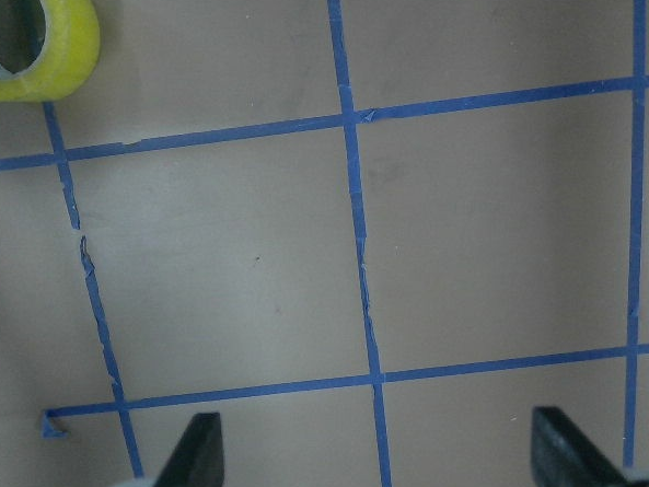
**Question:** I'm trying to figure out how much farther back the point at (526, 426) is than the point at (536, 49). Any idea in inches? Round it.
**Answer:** About 4 inches

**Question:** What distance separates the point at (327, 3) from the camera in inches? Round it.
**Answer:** About 16 inches

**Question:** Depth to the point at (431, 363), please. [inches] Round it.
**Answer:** About 19 inches

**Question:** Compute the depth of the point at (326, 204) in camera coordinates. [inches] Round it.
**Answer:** About 17 inches

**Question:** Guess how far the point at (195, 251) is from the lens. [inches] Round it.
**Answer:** About 18 inches

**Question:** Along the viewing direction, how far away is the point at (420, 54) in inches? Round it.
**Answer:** About 16 inches

